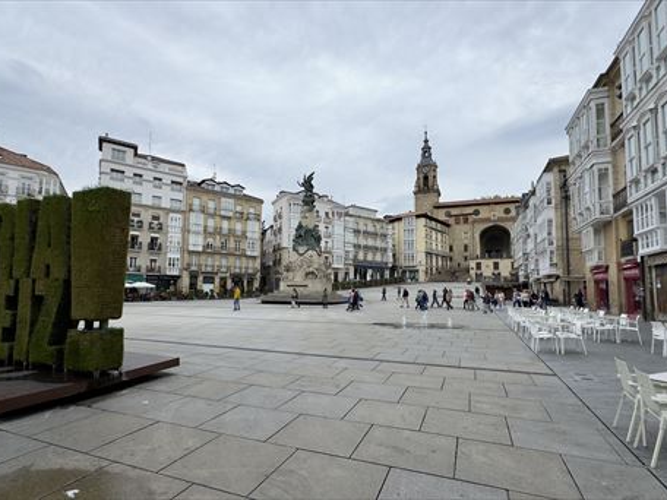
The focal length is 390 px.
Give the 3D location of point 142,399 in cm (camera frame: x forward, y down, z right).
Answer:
(620, 243, -310)

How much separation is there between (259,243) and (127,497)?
6852 centimetres

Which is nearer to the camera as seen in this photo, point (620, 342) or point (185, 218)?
point (620, 342)

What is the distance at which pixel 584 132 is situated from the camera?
26673 mm

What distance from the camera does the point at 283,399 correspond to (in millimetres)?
6251

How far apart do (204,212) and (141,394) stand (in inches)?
2346

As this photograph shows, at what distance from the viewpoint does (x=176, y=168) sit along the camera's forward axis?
197 feet

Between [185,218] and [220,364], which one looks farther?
[185,218]

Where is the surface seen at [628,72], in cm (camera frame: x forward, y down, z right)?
(2094, -904, 1491)

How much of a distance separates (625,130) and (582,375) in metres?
18.5

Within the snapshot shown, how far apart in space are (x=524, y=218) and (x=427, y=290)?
672 inches

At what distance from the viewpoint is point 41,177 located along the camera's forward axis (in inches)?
1958

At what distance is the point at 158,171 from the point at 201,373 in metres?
56.8

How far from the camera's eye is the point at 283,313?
25.7 m

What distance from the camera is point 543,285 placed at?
44766 mm

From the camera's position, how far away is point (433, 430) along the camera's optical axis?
505 centimetres

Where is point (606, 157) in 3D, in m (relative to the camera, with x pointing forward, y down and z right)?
(24.56, -5.55, 16.22)

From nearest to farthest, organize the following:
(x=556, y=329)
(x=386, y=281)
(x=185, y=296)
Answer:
(x=556, y=329) → (x=185, y=296) → (x=386, y=281)

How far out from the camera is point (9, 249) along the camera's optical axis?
7622 mm

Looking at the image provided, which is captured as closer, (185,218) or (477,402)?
(477,402)

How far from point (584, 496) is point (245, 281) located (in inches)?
2623

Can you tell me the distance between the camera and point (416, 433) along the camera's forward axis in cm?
494

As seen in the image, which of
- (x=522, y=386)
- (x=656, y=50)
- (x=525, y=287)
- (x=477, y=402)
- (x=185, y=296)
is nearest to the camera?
(x=477, y=402)
